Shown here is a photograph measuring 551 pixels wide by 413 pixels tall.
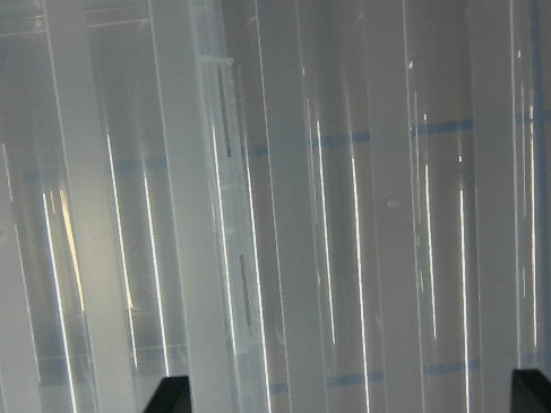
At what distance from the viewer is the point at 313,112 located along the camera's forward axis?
0.489m

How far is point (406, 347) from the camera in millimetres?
525

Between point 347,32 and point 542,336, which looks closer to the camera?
point 347,32

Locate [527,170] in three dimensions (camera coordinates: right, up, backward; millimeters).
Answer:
(241, 35, -488)

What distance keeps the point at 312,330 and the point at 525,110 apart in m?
0.295

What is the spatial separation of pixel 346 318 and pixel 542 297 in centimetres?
19.6

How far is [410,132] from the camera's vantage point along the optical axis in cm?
48.8

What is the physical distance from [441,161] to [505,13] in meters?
0.146

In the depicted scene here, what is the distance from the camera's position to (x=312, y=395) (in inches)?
21.16

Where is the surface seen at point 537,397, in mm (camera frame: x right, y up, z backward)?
(64, -47, -126)

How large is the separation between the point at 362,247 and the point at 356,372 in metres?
0.130

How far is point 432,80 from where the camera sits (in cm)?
47.9

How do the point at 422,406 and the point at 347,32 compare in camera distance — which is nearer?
the point at 347,32

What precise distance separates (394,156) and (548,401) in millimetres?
384

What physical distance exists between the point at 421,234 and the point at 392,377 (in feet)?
0.492

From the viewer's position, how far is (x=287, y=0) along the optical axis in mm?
472

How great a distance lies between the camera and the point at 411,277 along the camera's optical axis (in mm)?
512

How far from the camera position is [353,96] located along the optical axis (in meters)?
0.485

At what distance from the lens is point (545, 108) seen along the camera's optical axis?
1.567 feet

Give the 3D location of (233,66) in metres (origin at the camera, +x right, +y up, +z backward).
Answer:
(-0.038, 0.129, -0.485)

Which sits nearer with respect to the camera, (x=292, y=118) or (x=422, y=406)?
(x=292, y=118)
